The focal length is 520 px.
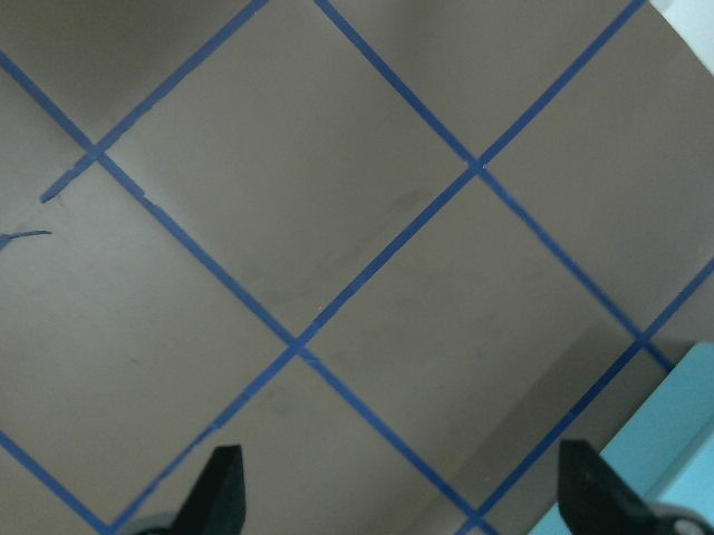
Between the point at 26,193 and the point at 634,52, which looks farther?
the point at 634,52

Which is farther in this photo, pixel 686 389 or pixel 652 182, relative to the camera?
pixel 652 182

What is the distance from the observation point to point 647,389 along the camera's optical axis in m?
0.509

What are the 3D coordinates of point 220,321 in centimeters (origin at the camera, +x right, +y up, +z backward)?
(-12.6, -4.9, -47.2)

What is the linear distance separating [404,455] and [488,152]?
0.297 m

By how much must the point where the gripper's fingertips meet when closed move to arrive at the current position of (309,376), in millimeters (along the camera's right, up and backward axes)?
(-58, -43, -320)

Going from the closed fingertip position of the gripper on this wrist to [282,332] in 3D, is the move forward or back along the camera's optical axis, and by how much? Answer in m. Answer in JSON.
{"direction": "forward", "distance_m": 0.317}

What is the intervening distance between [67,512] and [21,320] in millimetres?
177

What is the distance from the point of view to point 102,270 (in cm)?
46.2

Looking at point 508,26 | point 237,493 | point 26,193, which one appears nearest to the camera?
point 237,493

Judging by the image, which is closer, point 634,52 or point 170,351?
point 170,351

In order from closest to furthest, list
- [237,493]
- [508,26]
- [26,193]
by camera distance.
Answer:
[237,493] < [26,193] < [508,26]

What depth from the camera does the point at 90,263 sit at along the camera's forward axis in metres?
0.461

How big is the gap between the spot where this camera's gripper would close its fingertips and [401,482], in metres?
0.362

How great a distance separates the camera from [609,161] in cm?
50.1

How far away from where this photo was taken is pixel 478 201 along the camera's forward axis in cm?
49.1

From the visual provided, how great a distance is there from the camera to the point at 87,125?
45.7 centimetres

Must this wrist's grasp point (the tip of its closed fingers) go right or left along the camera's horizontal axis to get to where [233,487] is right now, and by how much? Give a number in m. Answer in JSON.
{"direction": "left", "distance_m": 0.044}

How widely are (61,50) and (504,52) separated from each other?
400 millimetres

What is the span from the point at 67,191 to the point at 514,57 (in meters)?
0.427

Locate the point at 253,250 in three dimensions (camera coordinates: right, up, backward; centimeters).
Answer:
(-9.6, 1.6, -47.3)

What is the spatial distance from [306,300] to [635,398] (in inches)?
13.21

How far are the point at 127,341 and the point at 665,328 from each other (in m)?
0.511

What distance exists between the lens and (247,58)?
18.43 inches

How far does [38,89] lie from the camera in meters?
0.453

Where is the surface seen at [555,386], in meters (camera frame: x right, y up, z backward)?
(0.189, -0.115, -0.501)

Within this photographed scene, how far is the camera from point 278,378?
0.478 metres
